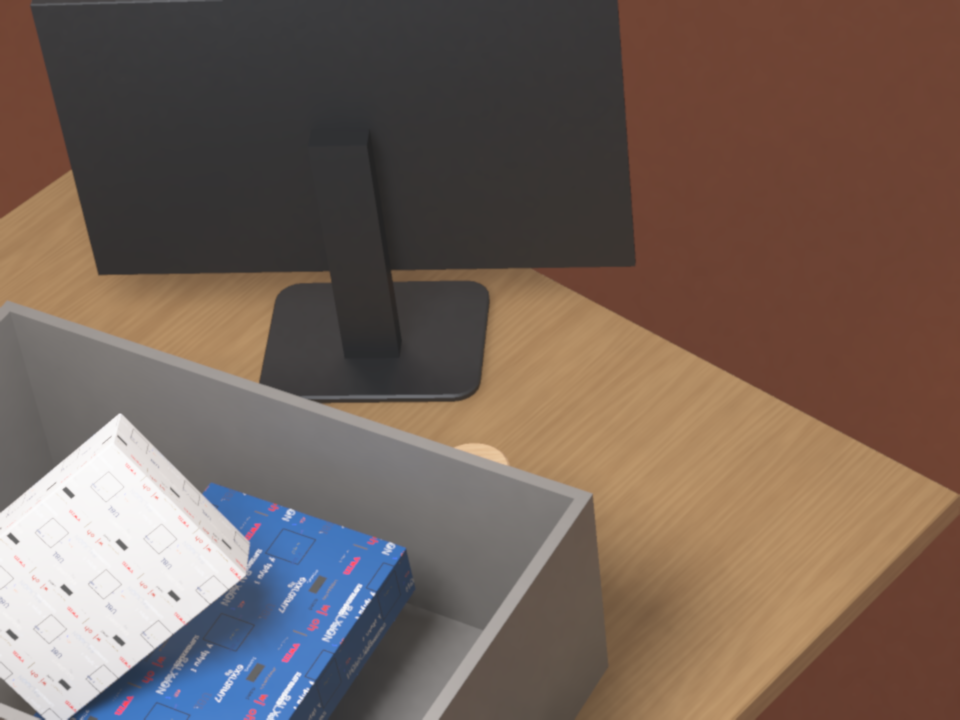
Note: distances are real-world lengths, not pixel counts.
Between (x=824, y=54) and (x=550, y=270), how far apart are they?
2.079ft

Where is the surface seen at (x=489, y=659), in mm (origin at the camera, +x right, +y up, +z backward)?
(7, -235, -2103)

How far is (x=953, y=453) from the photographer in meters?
3.519

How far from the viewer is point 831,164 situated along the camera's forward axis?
3.968m

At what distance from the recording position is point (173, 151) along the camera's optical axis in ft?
8.279

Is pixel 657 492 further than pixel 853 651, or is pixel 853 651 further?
pixel 853 651

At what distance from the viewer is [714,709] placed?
2308 millimetres

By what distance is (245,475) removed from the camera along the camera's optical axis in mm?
2419

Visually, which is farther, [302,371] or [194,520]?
[302,371]

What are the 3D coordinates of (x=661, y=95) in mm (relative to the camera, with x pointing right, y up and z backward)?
(279, 407, -4124)

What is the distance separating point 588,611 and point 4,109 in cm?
223.9

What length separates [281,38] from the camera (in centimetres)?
242.1

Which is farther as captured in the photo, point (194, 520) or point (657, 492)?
point (657, 492)

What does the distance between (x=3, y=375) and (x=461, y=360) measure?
457mm

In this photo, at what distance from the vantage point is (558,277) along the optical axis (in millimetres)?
3842

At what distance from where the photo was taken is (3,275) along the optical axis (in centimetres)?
281.2

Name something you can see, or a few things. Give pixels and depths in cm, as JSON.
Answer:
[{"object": "monitor", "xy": [348, 163], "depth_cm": 248.2}]

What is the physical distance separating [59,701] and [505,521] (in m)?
0.399
